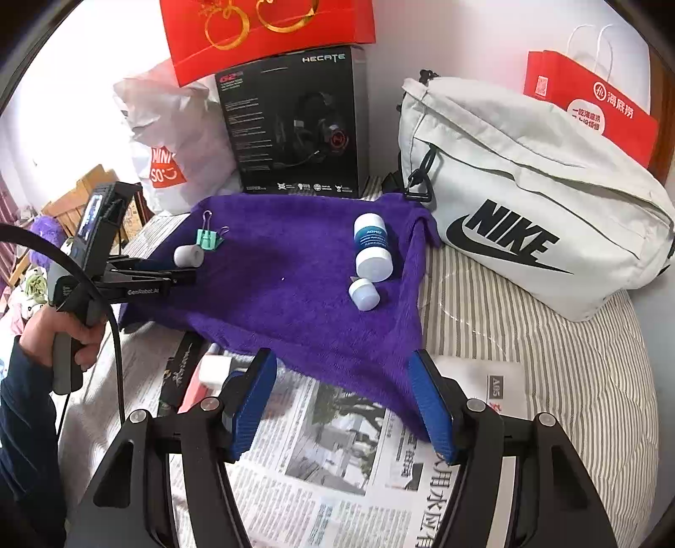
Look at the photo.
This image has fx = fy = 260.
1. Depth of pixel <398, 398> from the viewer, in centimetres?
The depth is 16.6cm.
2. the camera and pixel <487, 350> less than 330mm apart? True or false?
True
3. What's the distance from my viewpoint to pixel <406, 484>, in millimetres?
It's 141mm away.
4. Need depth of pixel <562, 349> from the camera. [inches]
Pixel <562, 349> sits about 7.6in away.
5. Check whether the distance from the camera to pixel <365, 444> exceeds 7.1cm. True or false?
True
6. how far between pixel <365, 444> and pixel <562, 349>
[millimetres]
Best guess: 220mm.
